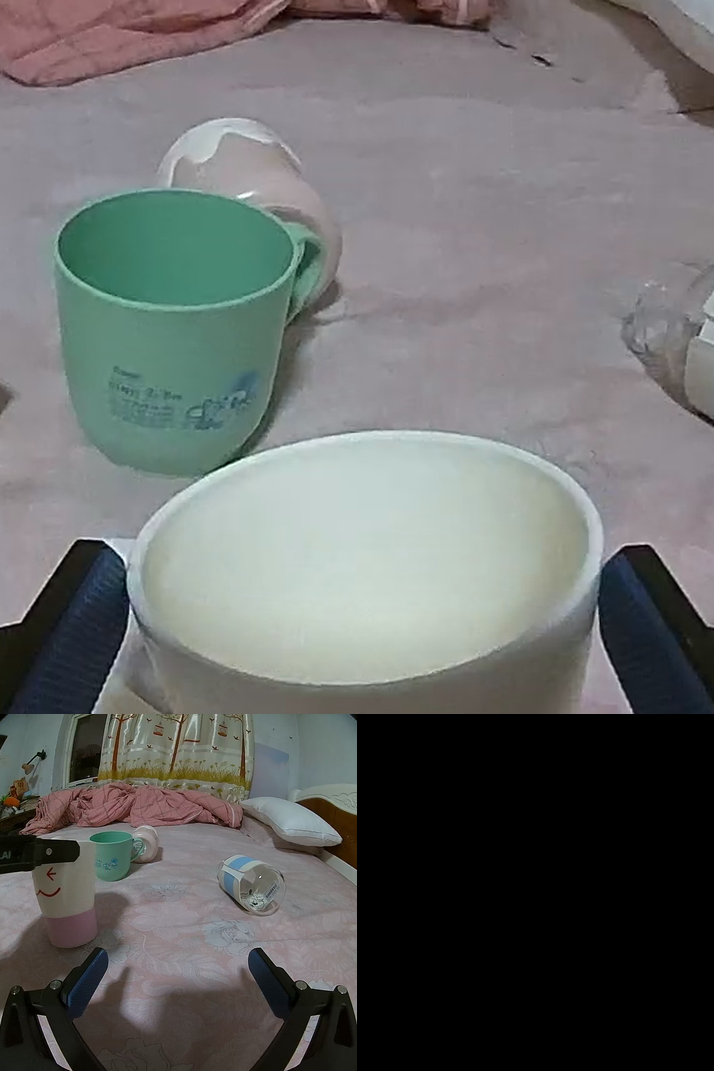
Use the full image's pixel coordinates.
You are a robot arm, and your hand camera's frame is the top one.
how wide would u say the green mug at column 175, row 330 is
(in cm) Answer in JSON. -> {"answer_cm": 8.6}
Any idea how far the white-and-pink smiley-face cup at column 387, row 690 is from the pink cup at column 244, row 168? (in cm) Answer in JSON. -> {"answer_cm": 30.0}
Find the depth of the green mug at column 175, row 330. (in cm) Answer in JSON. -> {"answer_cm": 24.2}
